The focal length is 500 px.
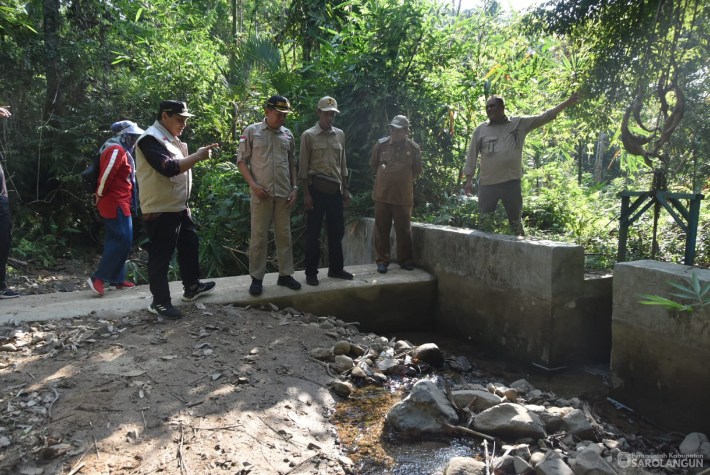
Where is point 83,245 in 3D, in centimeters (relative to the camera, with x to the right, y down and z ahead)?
(-502, 15, 917)

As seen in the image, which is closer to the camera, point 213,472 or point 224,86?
point 213,472

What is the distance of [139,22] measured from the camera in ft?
38.5

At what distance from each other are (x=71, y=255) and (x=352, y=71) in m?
5.86

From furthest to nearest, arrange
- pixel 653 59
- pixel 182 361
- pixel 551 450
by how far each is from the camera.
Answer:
pixel 653 59 → pixel 182 361 → pixel 551 450

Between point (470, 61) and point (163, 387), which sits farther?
point (470, 61)

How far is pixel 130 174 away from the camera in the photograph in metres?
4.68

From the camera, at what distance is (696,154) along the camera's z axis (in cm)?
460

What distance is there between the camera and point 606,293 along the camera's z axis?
4578 mm

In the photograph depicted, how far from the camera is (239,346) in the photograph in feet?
12.4

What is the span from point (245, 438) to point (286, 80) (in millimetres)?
5975

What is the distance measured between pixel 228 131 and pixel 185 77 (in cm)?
136

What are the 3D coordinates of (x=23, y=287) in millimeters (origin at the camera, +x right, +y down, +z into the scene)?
(-4482, 681, 6707)

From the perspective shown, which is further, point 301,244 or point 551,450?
point 301,244

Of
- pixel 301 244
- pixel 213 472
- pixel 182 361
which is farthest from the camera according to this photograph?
pixel 301 244

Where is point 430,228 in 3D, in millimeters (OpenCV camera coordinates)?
(860, -102, 5613)

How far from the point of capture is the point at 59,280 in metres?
7.41

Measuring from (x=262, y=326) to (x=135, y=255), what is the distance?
5478 millimetres

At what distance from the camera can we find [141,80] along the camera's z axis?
9828 mm

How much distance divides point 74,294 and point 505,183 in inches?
174

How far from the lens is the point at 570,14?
189 inches

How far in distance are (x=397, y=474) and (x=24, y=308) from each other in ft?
11.2

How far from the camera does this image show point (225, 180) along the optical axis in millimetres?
7633
